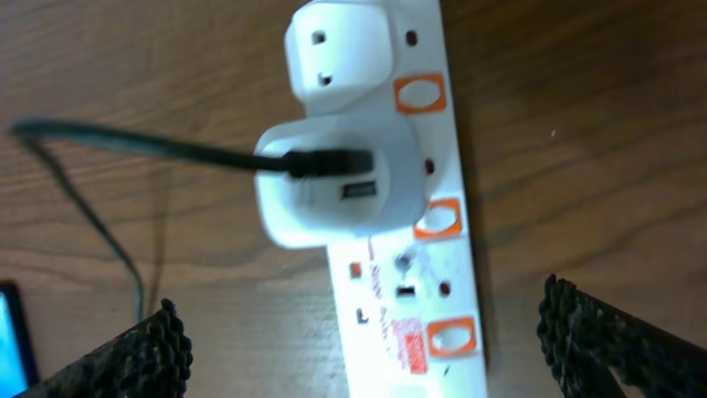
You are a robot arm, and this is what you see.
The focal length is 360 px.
Question: fingertips—the white socket strip @ [365, 44] distance?
Answer: 11.5cm

Question: Seen from my wrist camera, is the phone @ [18, 368] above or below my line, and how far?
Answer: 16.9cm down

Question: Identify whether the phone @ [18, 368] is left or right of the gripper in the image.
Answer: Left

Question: Along the approach axis only, how far from the fingertips to the phone @ [18, 368]?
Answer: 12.6cm

